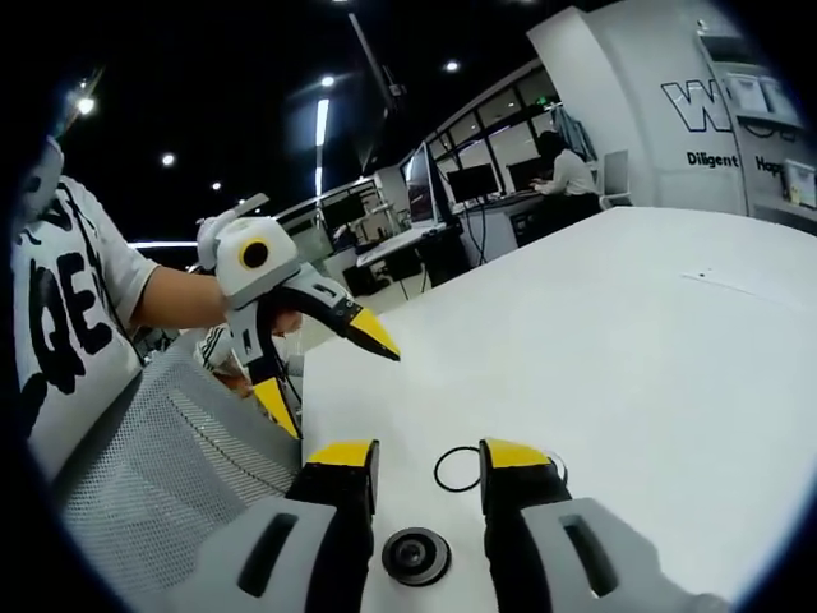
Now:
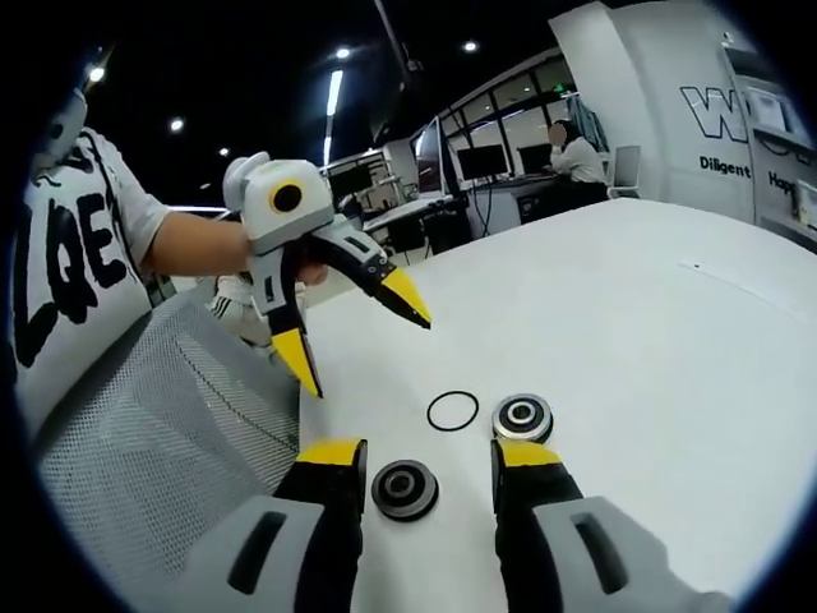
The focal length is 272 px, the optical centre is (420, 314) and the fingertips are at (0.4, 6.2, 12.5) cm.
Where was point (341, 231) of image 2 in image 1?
[308, 280]
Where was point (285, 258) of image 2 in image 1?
[259, 310]
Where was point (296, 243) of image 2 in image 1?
[269, 295]
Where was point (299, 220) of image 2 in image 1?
[268, 274]
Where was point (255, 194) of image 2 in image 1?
[226, 253]
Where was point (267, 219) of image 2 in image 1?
[239, 275]
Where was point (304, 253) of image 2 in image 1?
[277, 303]
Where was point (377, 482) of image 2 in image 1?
[387, 549]
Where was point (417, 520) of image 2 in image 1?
[430, 585]
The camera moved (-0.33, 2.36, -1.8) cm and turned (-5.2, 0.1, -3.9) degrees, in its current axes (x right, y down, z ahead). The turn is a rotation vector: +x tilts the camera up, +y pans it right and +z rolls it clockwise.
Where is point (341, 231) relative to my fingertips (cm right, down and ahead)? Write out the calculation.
In image 1: (308, 280)
Lens distortion: too large to triangulate
Depth by eye ≈ 21.6 cm
Right of the camera ≈ -6.7 cm
Down from the camera ≈ -7.0 cm
Offset = (right, down, depth) − fingertips = (-6.7, -7.0, 21.6) − (0.4, 6.2, 12.5) = (-7.1, -13.2, 9.1) cm
Would the fingertips close on that exact spot? no
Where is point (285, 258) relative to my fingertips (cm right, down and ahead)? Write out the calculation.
In image 1: (259, 310)
Lens distortion: too large to triangulate
Depth by eye ≈ 20.0 cm
Right of the camera ≈ -11.1 cm
Down from the camera ≈ -4.6 cm
Offset = (right, down, depth) − fingertips = (-11.1, -4.6, 20.0) − (0.4, 6.2, 12.5) = (-11.5, -10.8, 7.5) cm
Would the fingertips close on that exact spot? no
